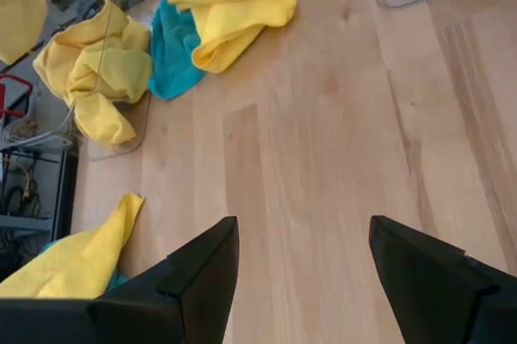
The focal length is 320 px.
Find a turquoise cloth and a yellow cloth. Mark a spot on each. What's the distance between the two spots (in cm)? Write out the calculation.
Turquoise cloth: at (177, 75), depth ≈ 43.2 cm
Yellow cloth: at (87, 84), depth ≈ 41.5 cm
Offset across the image ≈ 11.4 cm
Depth offset = 43.2 - 41.5 = 1.7 cm
Straight-line distance = √(offset across the image² + depth offset²) = √(11.4² + 1.7²) = 11.5 cm
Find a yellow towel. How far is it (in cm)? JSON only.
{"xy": [231, 20], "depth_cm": 35.9}
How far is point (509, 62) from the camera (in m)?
0.24
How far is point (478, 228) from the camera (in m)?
0.23
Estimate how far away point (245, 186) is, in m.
0.34
